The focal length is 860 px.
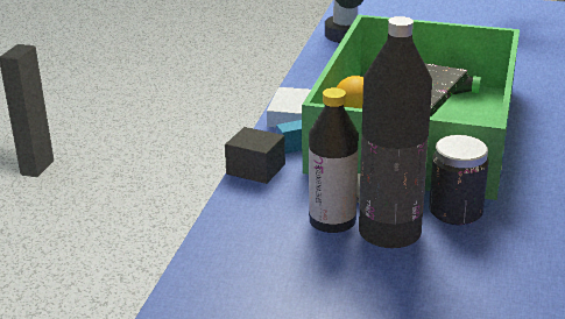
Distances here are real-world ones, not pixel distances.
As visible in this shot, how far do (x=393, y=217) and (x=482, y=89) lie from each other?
1.794ft

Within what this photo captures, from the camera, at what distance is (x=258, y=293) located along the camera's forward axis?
3.555ft

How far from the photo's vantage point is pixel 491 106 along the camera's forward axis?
4.995ft

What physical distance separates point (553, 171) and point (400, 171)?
14.02 inches

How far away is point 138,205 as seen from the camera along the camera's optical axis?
9.682 feet

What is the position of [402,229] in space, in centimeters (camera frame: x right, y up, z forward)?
(16.1, -9.5, 114.8)

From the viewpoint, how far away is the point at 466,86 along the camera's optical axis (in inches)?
60.71

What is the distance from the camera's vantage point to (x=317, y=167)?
115.2 cm

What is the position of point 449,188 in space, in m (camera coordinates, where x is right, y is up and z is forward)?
(0.230, -0.039, 1.174)

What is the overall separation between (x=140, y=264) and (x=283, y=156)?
142.2 cm

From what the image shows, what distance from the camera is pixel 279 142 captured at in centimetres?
131.9

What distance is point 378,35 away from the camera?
1.607 m

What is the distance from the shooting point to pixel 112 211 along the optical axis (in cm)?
292.3

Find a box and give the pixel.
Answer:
[255, 155]

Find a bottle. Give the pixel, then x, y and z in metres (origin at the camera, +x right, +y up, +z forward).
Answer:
[333, 167], at (0.069, -0.010, 1.142)

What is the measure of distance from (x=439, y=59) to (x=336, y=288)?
65.6cm
